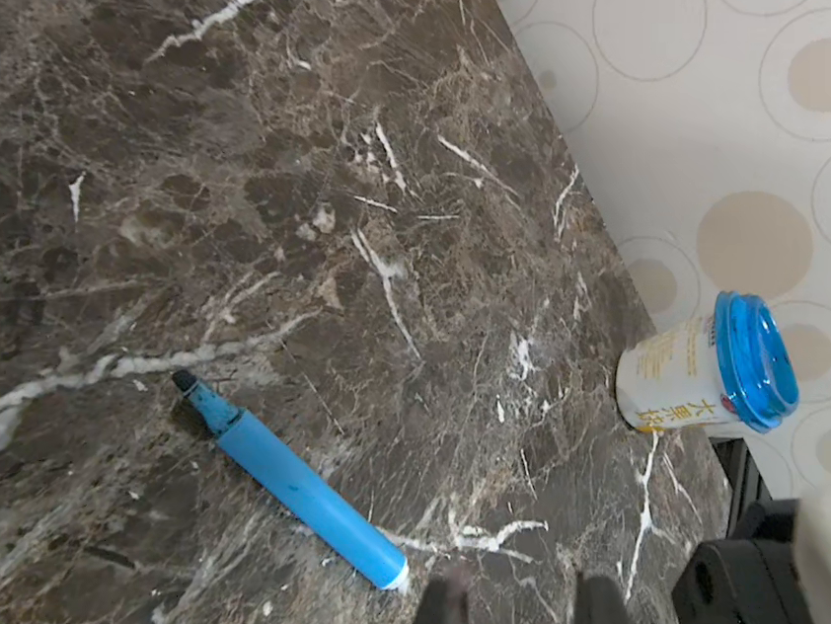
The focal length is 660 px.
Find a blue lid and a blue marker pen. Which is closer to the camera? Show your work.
Blue lid: at (757, 373), depth ~ 45.2 cm
Blue marker pen: at (251, 443), depth ~ 24.3 cm
Compare the depths: 24.3 < 45.2
Closer to the camera: blue marker pen
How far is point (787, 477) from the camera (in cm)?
70.3
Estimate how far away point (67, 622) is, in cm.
19.2
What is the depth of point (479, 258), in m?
0.423
